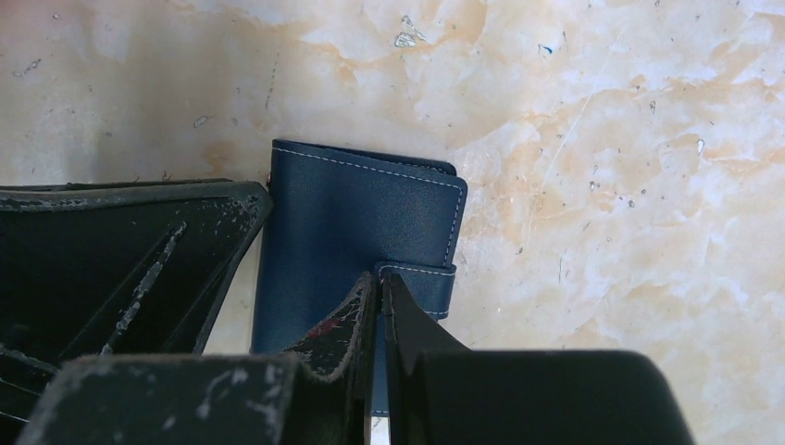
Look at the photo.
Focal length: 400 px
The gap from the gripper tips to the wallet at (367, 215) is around 2.6 cm.
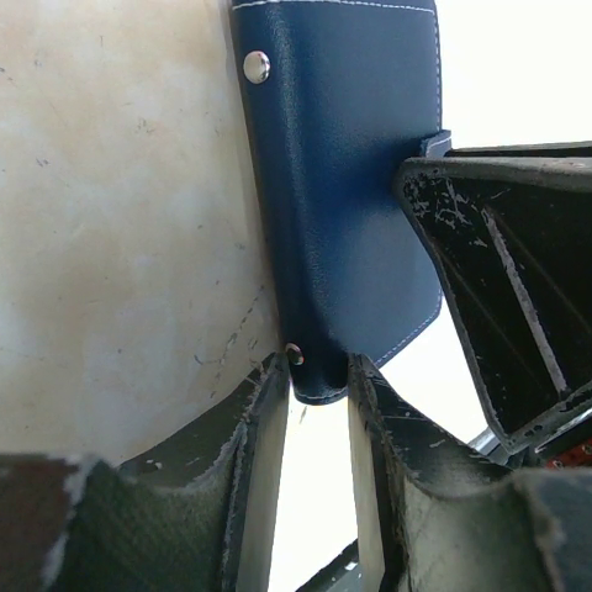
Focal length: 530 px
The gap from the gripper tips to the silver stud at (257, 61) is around 7.9 cm.
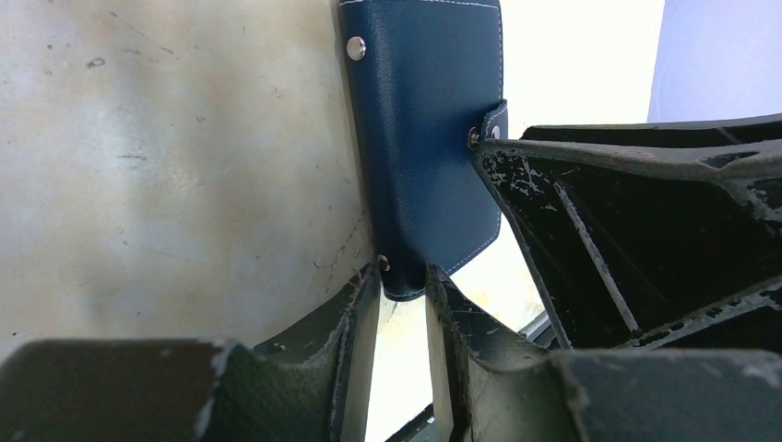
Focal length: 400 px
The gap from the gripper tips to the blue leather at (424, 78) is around 7.0 cm.
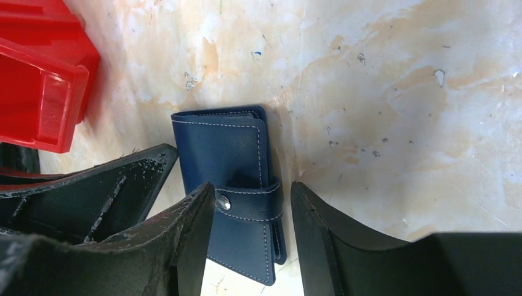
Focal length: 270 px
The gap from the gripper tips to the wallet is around 3.4 cm.
